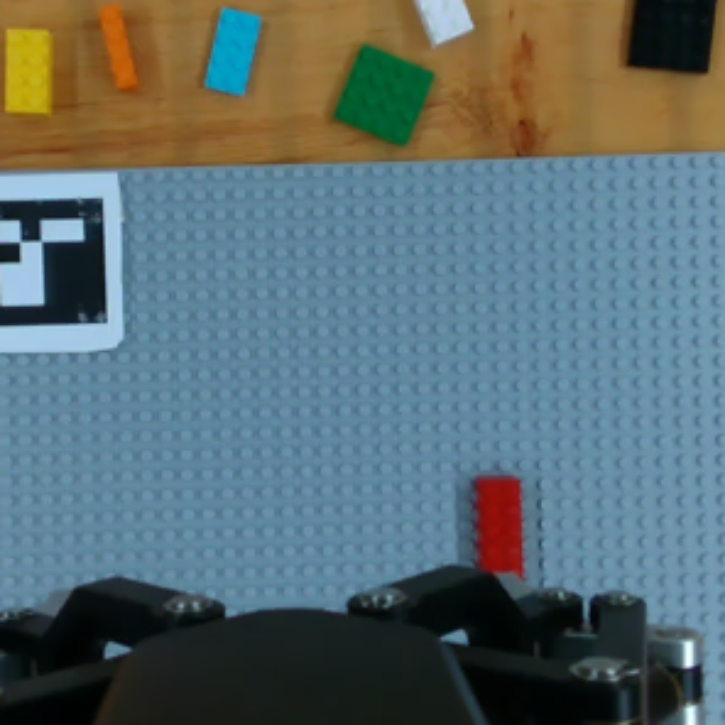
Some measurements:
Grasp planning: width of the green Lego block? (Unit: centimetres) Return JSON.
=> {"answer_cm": 3.0}
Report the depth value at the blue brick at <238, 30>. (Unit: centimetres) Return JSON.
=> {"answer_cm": 42.9}
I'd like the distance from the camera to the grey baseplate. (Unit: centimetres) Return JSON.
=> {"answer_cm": 43.4}
